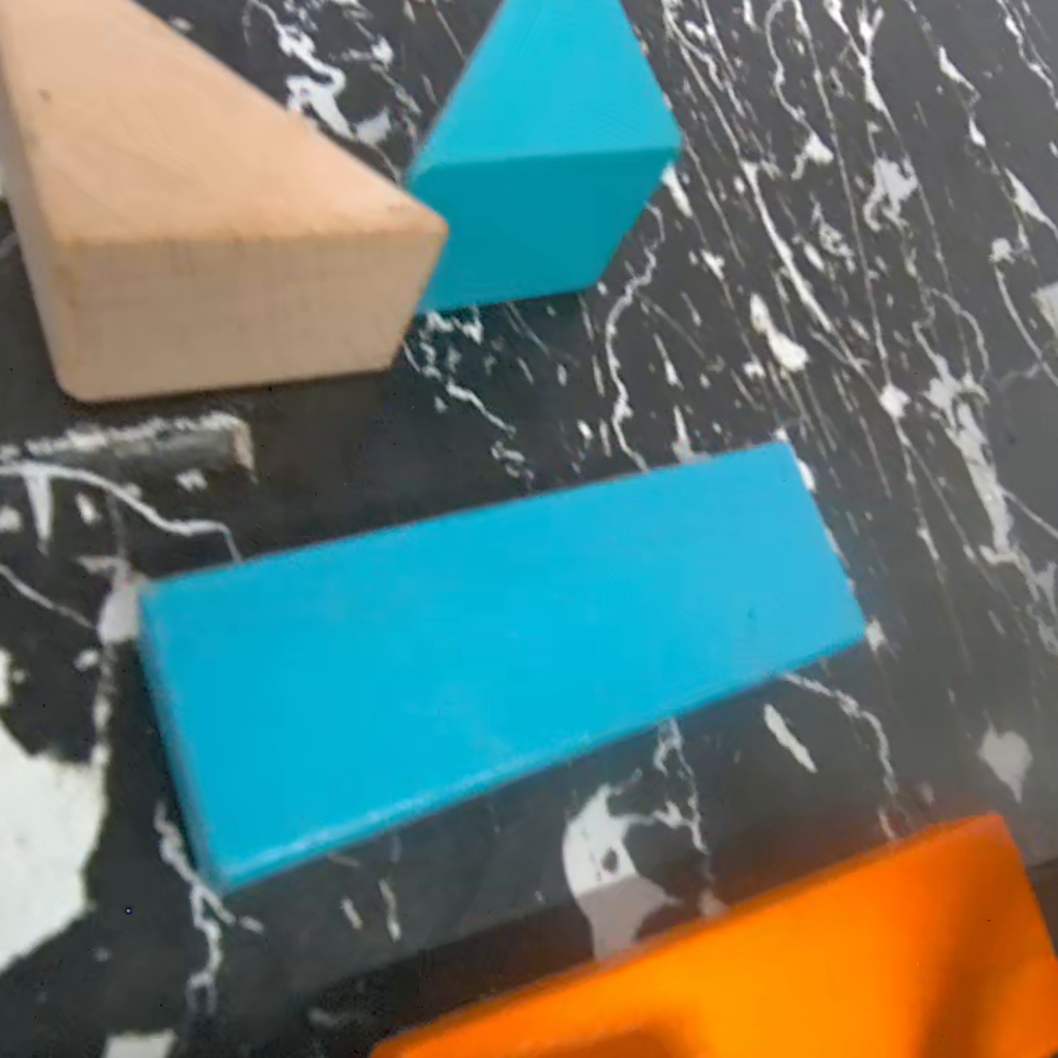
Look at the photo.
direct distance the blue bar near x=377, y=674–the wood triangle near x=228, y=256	4.3 cm
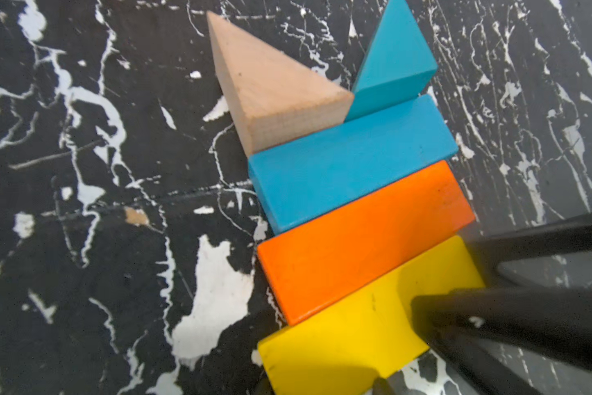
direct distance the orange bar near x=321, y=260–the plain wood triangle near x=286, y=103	4.4 cm
